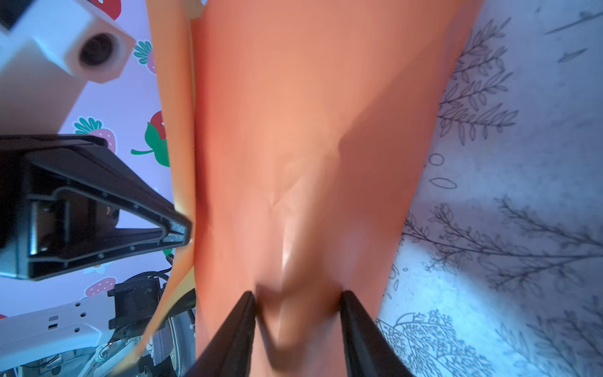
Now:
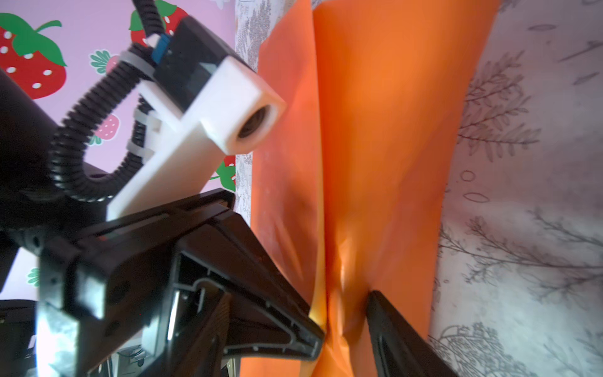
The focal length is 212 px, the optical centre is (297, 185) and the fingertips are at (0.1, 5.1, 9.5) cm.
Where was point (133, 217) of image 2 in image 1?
out of view
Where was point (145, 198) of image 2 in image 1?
out of view
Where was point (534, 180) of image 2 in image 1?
[505, 167]
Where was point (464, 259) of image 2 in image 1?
[425, 247]
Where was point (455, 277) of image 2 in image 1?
[415, 265]
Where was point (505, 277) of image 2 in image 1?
[465, 266]
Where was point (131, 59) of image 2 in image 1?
out of view
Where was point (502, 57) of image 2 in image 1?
[486, 25]
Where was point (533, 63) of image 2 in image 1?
[518, 34]
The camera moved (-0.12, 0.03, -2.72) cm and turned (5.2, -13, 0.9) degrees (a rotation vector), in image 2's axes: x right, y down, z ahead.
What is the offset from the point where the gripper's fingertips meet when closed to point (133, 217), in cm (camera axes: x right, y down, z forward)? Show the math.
Match in image 1: out of view, so can't triangulate
Depth by eye ≈ 9.0 cm
Right of the camera = (x − centre x) × depth / focal length = (133 − 297) × 9.0 / 212 = -7.0 cm
Down from the camera = (y − centre y) × depth / focal length = (217 − 185) × 9.0 / 212 = 1.4 cm
From the fingertips = (right, down, depth) − fingertips = (-7.0, 1.4, 9.0) − (0.1, 5.1, 9.5) = (-7.1, -3.7, -0.5) cm
Between the fingers? no
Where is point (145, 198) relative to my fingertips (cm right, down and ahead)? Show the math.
Match in image 1: out of view, so can't triangulate
Depth by eye ≈ 9.3 cm
Right of the camera = (x − centre x) × depth / focal length = (145 − 297) × 9.3 / 212 = -6.7 cm
Down from the camera = (y − centre y) × depth / focal length = (198 − 185) × 9.3 / 212 = 0.6 cm
From the fingertips = (right, down, depth) − fingertips = (-6.7, 0.6, 9.3) − (0.1, 5.1, 9.5) = (-6.8, -4.5, -0.2) cm
Between the fingers? no
